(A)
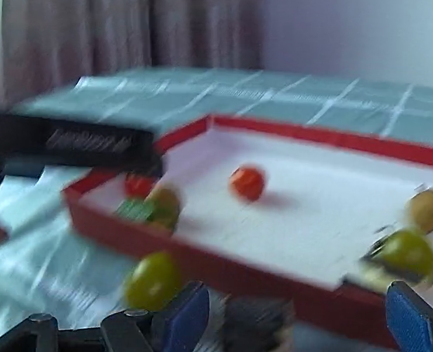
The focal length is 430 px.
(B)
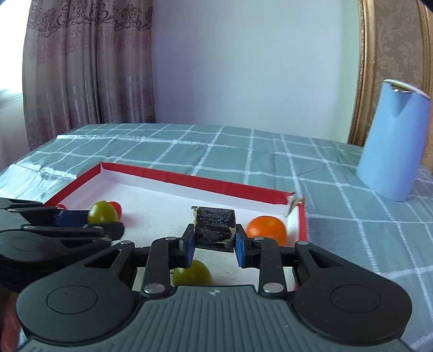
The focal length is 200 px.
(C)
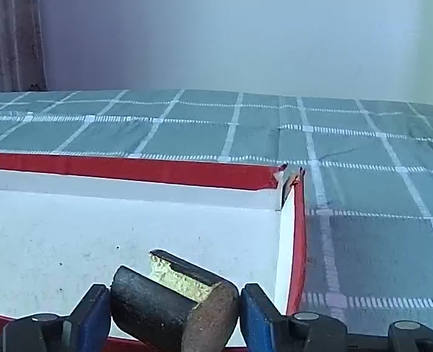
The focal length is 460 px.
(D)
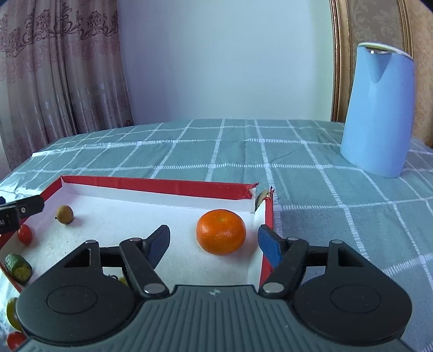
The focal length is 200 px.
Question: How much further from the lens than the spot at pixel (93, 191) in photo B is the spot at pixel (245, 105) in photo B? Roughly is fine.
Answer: About 76 cm further away.

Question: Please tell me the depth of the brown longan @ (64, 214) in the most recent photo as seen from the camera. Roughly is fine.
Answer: Around 21 cm.

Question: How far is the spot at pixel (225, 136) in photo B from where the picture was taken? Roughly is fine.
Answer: About 53 cm.

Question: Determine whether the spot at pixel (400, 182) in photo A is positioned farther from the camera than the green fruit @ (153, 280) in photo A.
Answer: yep

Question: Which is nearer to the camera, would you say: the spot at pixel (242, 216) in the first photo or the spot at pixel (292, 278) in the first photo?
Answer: The spot at pixel (292, 278) in the first photo sits closer.

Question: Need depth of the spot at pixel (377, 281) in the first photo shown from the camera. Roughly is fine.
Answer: It's roughly 19 cm from the lens.

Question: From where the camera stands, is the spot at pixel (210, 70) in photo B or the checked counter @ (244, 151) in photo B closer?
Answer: Pretty sure it's the checked counter @ (244, 151) in photo B.

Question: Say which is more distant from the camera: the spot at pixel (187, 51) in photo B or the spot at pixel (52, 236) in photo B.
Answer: Probably the spot at pixel (187, 51) in photo B.

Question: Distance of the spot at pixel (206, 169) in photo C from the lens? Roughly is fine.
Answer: 36 cm or so.

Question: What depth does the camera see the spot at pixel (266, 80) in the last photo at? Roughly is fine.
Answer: 88 cm, roughly.

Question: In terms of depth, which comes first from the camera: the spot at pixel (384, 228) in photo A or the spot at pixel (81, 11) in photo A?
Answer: That would be the spot at pixel (384, 228) in photo A.

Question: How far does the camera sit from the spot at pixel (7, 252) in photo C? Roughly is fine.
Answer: I'd say 29 cm.

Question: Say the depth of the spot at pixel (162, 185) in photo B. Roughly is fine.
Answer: Somewhere near 29 cm.

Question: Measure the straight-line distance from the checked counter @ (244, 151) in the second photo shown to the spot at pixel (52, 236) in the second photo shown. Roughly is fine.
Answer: Estimated: 40 cm.

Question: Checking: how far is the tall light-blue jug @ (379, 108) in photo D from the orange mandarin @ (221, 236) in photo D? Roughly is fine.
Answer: Looks like 32 cm.

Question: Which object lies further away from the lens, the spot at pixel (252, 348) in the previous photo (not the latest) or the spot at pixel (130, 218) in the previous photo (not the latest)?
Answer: That would be the spot at pixel (130, 218) in the previous photo (not the latest).

